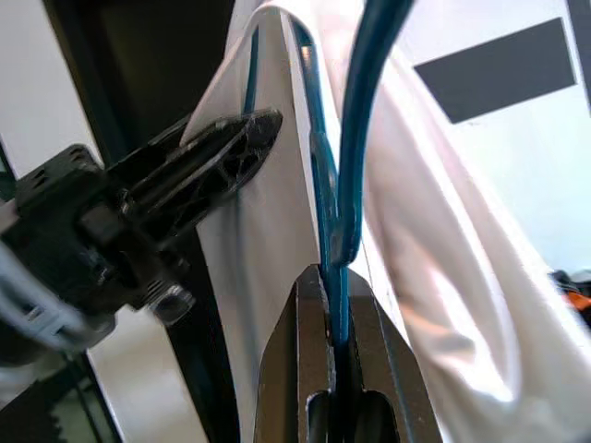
Camera-to-point (319, 276) range?
(A) 29 inches
(B) 7 inches
(C) 14 inches
(D) 3 inches
D
Camera-to-point (321, 344) range?
(A) 2 inches
(B) 3 inches
B
Camera-to-point (279, 348) range?
(A) 5 inches
(B) 3 inches
(C) 1 inch
(D) 9 inches
B
